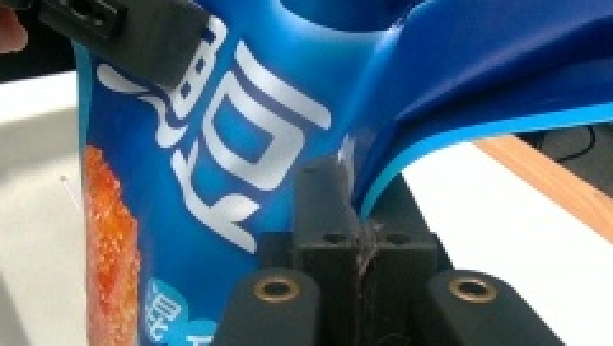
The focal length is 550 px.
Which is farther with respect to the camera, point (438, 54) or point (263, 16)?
point (263, 16)

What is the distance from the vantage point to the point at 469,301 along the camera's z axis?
7.1cm

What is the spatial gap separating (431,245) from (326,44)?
45 millimetres

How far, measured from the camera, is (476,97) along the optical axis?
0.088m

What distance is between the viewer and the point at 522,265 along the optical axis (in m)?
0.352

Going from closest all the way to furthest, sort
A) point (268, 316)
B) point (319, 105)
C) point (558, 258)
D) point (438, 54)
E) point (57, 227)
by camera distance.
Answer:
point (268, 316), point (438, 54), point (319, 105), point (57, 227), point (558, 258)

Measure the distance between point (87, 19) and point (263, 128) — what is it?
0.172 feet

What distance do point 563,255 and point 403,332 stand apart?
0.321 metres

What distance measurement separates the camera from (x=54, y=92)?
0.416 metres

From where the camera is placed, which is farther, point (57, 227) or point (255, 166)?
point (57, 227)

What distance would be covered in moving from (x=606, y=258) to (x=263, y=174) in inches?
12.81

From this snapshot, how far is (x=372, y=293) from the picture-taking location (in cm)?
8.2

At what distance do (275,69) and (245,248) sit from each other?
4.4 cm

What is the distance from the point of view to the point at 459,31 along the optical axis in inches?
3.51

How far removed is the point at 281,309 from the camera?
0.222ft

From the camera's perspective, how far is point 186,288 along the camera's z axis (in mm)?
146

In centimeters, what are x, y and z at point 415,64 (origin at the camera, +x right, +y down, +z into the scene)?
(1.8, -1.8, 9.4)

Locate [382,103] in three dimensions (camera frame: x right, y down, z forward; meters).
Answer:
(0.014, -0.013, 0.100)

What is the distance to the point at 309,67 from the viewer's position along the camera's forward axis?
11.0 cm

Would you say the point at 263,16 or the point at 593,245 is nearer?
the point at 263,16

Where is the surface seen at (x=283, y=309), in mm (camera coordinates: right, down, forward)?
(-3, 17, 68)

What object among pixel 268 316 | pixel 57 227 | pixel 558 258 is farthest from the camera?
pixel 558 258
